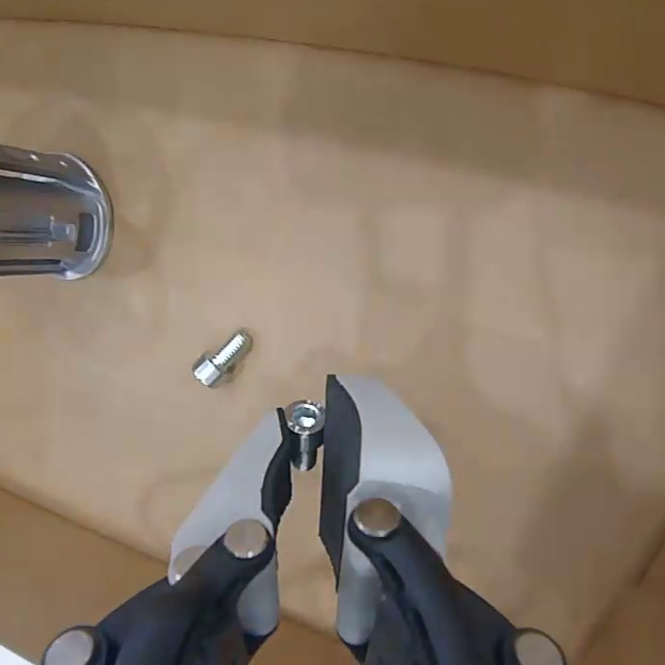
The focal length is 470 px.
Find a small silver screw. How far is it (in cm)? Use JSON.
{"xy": [211, 369], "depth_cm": 16.4}
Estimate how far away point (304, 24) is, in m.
0.117
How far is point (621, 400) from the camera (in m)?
0.137
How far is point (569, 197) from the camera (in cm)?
12.6
